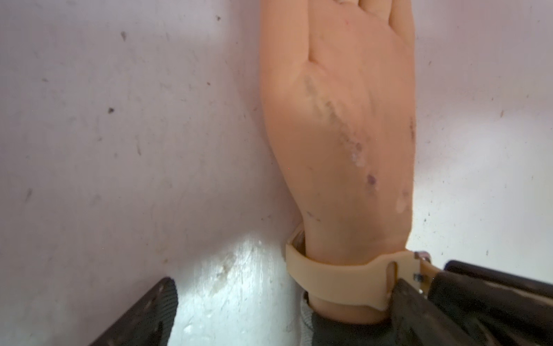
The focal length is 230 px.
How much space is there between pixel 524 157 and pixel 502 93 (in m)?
0.095

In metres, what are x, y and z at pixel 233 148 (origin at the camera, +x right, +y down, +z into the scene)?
(-0.019, -0.011, 0.103)

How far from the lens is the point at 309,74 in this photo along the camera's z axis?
7.8 cm

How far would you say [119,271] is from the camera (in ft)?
0.302

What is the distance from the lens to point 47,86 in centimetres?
7.3

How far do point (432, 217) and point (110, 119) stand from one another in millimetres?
216

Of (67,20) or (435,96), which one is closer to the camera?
(67,20)

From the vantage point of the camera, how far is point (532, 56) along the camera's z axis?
237mm

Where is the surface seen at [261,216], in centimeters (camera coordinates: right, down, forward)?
(-0.7, 2.0, 11.7)

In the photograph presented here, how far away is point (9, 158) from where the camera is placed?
72 millimetres

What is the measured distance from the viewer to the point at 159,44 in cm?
8.4

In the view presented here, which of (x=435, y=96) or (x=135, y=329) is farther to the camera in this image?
(x=435, y=96)

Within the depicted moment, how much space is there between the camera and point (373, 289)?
0.107m

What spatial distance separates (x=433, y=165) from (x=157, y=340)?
0.641 ft

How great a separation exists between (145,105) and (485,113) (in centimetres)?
26.5

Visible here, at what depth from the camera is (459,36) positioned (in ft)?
0.561

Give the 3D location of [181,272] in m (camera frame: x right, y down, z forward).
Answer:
(-0.040, 0.039, 0.103)

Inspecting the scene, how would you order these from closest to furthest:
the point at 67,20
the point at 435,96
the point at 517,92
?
the point at 67,20 → the point at 435,96 → the point at 517,92

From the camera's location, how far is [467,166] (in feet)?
0.660

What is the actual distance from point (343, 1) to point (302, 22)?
27 millimetres

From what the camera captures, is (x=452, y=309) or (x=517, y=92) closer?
(x=452, y=309)

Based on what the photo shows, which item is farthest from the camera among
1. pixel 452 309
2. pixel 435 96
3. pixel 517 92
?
pixel 517 92

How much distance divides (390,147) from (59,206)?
0.125m
